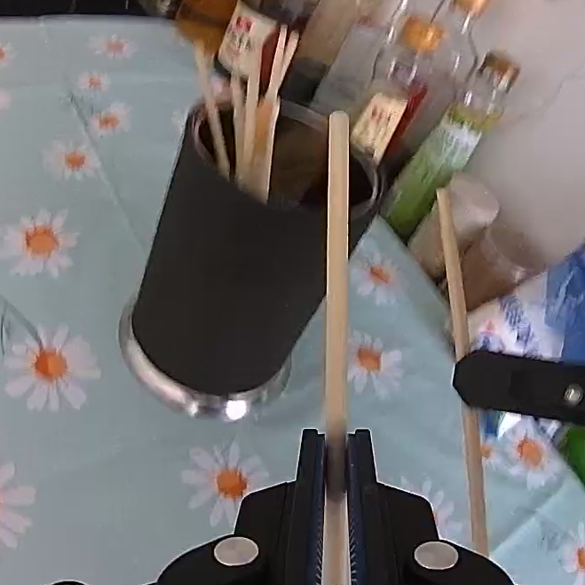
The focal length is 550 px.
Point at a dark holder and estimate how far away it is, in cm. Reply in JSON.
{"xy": [235, 272], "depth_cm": 25.8}
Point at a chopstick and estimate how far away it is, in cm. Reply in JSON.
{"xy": [338, 304], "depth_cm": 14.4}
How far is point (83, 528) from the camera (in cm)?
25.7
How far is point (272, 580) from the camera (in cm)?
7.6
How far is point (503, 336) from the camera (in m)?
0.45
